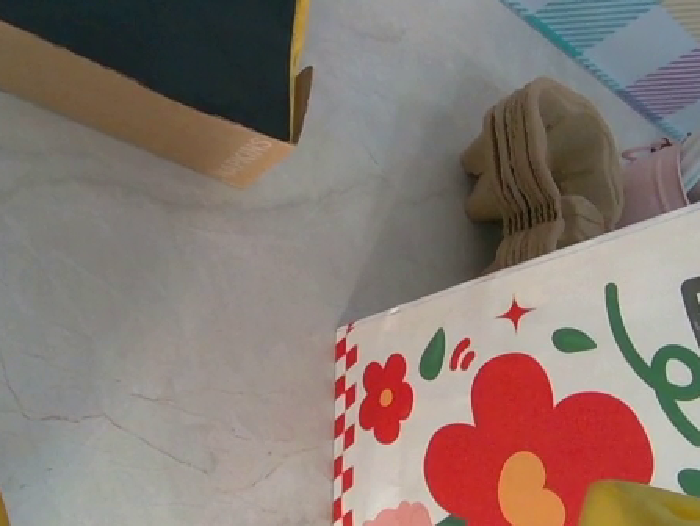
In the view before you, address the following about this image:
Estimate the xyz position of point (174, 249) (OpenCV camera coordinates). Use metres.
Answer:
(-0.094, -0.007, 0.322)

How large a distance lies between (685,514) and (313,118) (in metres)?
0.367

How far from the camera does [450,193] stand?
1.610ft

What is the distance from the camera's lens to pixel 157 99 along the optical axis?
284 mm

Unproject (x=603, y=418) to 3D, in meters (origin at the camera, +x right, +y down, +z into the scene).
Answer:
(0.092, 0.057, 0.233)

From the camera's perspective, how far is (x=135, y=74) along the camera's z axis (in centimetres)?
28.0

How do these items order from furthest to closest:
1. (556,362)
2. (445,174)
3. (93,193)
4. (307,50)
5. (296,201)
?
1. (445,174)
2. (307,50)
3. (296,201)
4. (93,193)
5. (556,362)

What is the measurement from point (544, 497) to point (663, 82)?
687 mm

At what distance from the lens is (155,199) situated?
323 mm

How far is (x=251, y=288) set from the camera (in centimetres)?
34.7

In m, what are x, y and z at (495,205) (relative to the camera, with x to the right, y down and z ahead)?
(0.105, -0.041, 0.464)

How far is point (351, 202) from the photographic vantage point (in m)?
0.418

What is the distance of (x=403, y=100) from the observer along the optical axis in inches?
19.17

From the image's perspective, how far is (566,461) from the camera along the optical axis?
240 millimetres

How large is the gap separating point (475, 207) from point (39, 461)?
13.86 inches

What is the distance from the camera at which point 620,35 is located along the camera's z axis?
71.6 cm

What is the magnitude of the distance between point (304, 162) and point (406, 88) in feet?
0.450

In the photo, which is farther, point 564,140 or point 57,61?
point 564,140

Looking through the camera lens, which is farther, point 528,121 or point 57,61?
point 528,121

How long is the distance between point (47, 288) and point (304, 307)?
0.148 metres

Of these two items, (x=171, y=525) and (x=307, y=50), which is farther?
(x=307, y=50)

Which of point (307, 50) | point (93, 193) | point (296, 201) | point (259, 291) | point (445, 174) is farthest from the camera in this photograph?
point (445, 174)

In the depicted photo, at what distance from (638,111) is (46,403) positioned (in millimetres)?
797
